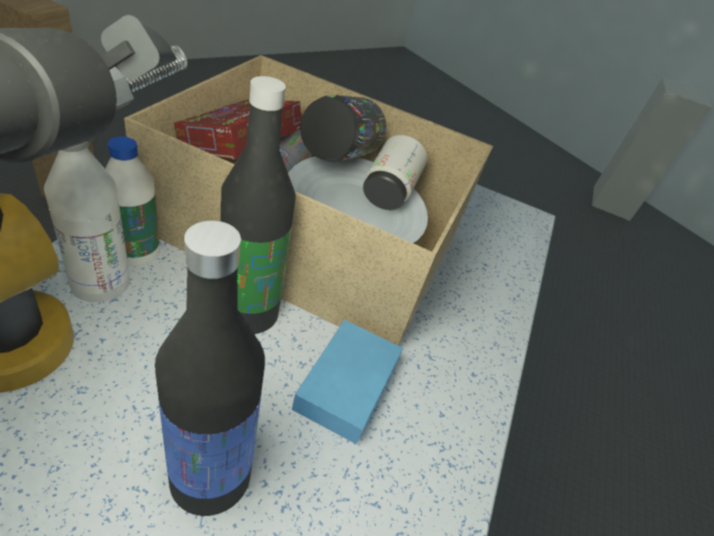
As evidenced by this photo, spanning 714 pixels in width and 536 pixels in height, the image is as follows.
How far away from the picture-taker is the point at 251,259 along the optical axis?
0.522 meters

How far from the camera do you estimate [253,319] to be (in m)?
0.589

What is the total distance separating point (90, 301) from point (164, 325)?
0.094 metres

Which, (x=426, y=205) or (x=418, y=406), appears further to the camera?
(x=426, y=205)

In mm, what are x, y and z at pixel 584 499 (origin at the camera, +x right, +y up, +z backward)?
(689, -702, -1504)

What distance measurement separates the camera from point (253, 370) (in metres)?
0.342

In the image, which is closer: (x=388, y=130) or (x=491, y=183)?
(x=388, y=130)

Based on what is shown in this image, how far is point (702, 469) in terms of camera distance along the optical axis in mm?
1673

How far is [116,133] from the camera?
7.889 feet

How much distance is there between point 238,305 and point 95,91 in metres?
0.313

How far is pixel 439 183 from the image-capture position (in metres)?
0.802

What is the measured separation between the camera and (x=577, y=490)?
4.990ft

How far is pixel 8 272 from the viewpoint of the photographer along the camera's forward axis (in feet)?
1.413

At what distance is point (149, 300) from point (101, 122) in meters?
0.341

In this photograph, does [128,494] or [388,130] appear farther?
[388,130]

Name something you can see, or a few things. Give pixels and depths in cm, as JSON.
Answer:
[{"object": "bottle", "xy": [210, 380], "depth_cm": 32.0}, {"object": "box", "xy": [229, 128], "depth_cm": 62.0}, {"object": "jar", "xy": [342, 127], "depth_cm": 64.3}]

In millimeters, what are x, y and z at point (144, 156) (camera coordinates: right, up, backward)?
(-263, 137, -613)

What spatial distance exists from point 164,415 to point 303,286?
0.966 feet
